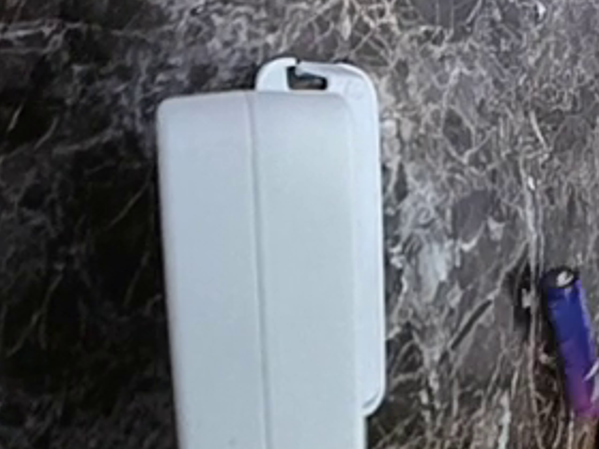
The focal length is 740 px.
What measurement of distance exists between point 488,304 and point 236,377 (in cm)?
10.4

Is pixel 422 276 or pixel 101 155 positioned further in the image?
pixel 422 276

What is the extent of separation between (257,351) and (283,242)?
1.0 centimetres

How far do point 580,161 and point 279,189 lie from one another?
147mm

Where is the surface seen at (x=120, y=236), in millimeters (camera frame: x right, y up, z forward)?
(-24, -1, 96)

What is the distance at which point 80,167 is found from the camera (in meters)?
0.09

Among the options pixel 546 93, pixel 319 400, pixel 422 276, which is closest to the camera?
pixel 319 400

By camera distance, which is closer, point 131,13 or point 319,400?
point 319,400

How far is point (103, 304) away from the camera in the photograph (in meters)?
0.09

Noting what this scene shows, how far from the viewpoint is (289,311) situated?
66mm

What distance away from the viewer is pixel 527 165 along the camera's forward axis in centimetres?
16.8

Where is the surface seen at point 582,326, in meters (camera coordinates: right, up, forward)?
(0.073, -0.024, 0.178)

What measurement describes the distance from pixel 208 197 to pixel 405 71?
8.2 centimetres

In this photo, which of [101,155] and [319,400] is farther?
[101,155]

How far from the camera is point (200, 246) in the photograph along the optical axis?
6.5 centimetres

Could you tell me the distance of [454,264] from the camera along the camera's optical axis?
0.15 metres

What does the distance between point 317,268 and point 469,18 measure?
105 millimetres

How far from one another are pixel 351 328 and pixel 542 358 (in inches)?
4.98

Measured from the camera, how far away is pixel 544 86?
174mm

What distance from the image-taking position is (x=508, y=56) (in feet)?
0.53

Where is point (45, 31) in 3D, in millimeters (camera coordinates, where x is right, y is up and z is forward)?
(-32, 26, 89)

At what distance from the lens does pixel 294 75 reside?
11.6 cm

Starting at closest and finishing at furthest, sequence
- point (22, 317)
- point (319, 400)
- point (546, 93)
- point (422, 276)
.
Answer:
point (319, 400), point (22, 317), point (422, 276), point (546, 93)
